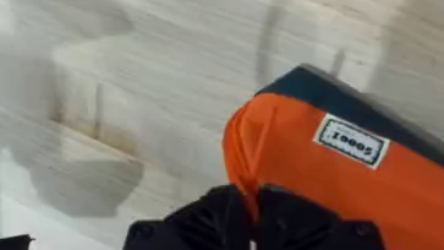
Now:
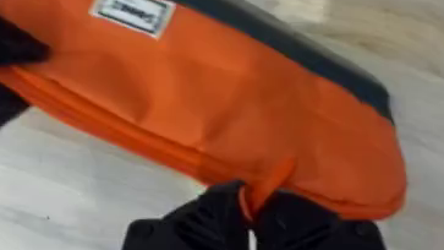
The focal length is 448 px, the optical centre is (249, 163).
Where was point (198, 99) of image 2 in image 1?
out of view
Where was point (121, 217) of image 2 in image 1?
out of view
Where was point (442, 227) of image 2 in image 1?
out of view
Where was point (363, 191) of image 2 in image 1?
out of view
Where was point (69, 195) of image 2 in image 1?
out of view
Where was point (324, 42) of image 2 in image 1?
out of view
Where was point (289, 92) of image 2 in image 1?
out of view
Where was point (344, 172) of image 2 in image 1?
out of view
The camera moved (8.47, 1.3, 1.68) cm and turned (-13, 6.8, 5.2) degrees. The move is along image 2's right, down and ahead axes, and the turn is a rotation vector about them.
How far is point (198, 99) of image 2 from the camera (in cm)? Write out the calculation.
In image 1: out of view, so can't triangulate
Estimated depth: about 21.1 cm
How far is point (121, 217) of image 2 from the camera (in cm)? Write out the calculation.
In image 1: out of view, so can't triangulate
Estimated depth: about 37.2 cm
